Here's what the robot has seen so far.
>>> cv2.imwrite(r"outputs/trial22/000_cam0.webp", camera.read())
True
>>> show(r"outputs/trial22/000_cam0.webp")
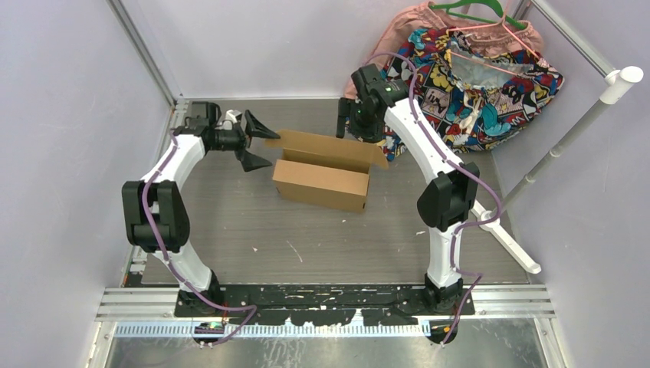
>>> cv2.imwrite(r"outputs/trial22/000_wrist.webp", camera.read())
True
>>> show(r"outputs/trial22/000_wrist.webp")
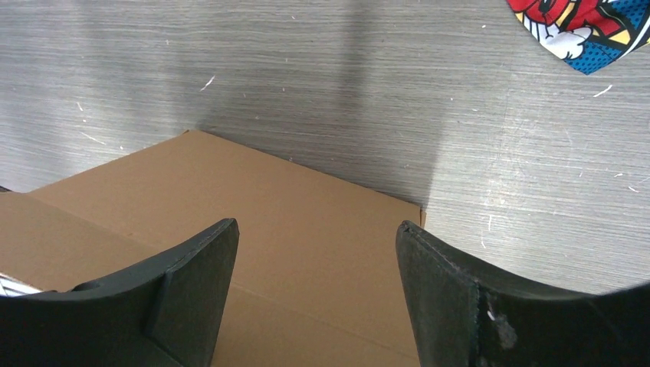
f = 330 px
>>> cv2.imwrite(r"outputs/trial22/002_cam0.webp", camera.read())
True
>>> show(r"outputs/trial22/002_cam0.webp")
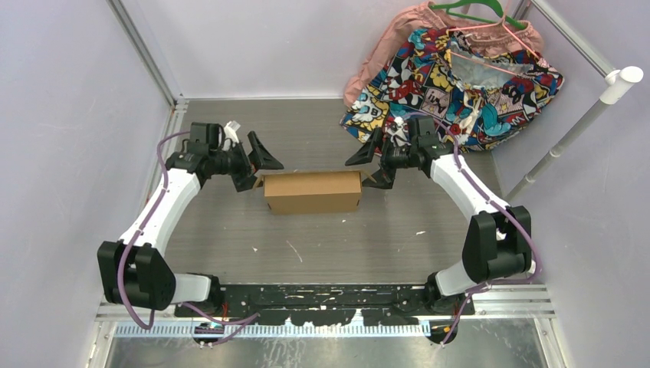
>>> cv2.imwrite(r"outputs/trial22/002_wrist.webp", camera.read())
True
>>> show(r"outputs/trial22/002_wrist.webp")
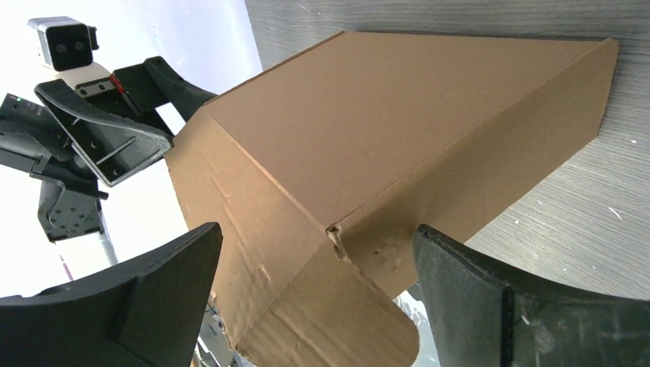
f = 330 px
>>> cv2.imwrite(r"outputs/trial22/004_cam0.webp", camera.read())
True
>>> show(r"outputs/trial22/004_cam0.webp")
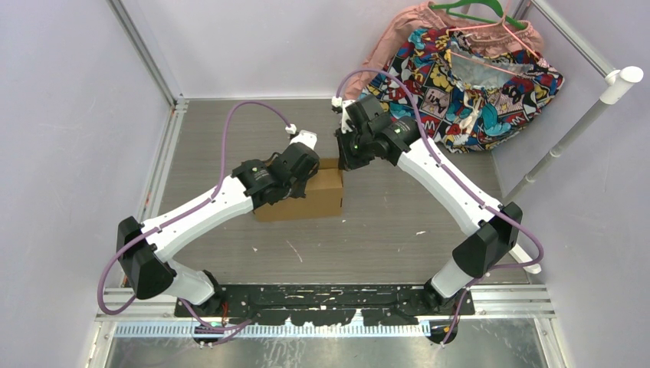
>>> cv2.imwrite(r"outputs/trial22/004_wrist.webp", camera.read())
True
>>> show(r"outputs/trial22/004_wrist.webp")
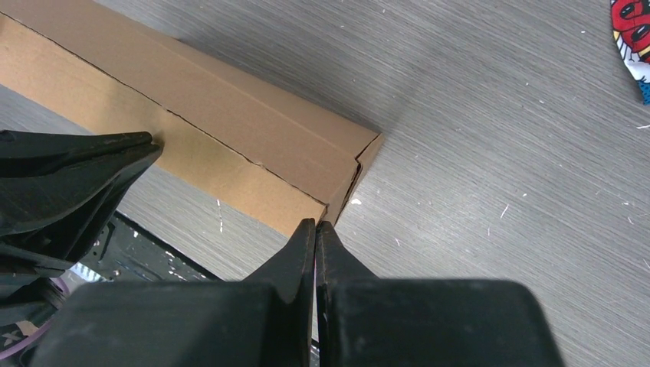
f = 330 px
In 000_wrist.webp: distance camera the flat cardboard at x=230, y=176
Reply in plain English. Along the camera's viewing axis, the flat cardboard at x=230, y=176 is 288 millimetres out.
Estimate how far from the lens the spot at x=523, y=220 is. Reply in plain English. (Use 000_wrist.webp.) Seen from the camera, the spot at x=523, y=220 lies at a depth of 308 millimetres.
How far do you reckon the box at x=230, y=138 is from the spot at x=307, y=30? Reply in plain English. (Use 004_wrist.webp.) Between the box at x=230, y=138 and the spot at x=307, y=30, the distance is 205 millimetres.
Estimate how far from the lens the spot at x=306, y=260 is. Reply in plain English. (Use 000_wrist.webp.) The depth of the spot at x=306, y=260 is 211 millimetres.
